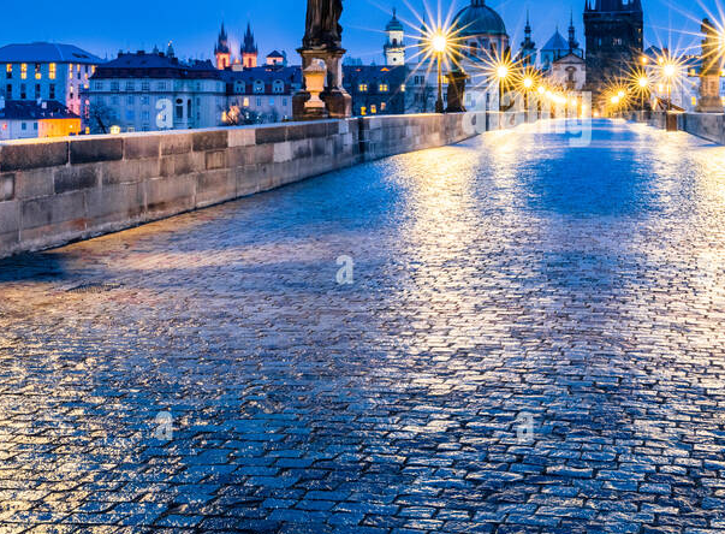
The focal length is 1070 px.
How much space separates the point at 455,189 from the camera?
17.5m

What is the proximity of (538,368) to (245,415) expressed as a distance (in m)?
1.58

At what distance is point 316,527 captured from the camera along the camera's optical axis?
374 cm

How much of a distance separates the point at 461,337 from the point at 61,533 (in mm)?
3206

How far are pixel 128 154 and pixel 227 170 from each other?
134 inches

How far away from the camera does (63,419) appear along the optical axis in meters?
5.14

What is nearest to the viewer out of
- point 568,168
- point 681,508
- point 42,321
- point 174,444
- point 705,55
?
point 681,508

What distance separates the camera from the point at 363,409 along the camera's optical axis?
16.8ft

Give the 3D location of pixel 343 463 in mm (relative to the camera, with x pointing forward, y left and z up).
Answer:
(4389, 65, -772)

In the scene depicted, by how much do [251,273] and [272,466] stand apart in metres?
4.90

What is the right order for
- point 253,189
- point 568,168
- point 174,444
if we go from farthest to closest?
point 568,168
point 253,189
point 174,444

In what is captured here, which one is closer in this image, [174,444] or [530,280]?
[174,444]

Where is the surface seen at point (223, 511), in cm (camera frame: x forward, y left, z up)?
(394, 47, -84)

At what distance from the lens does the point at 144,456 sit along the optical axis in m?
4.57

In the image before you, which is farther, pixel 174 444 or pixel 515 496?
pixel 174 444

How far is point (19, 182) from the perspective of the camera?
35.1 feet

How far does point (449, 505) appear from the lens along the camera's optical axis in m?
3.87

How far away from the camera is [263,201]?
16.0 m

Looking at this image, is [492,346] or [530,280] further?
[530,280]

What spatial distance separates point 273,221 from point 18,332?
620 centimetres

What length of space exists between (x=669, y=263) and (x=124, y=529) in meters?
6.43

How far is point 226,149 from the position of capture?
1618 centimetres

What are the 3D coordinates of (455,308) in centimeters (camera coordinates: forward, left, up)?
(746, -64, -29)
